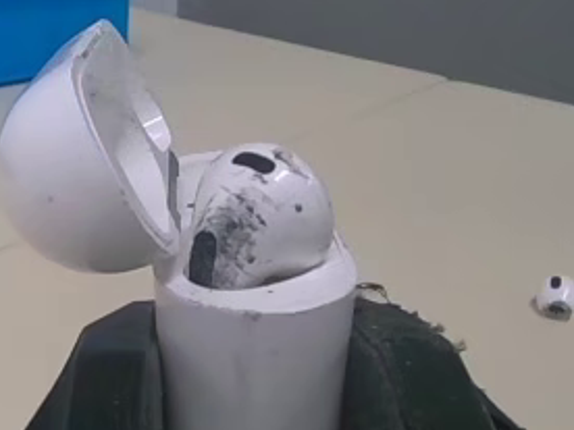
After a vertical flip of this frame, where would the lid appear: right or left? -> Left.
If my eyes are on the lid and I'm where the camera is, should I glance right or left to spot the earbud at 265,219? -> Right.
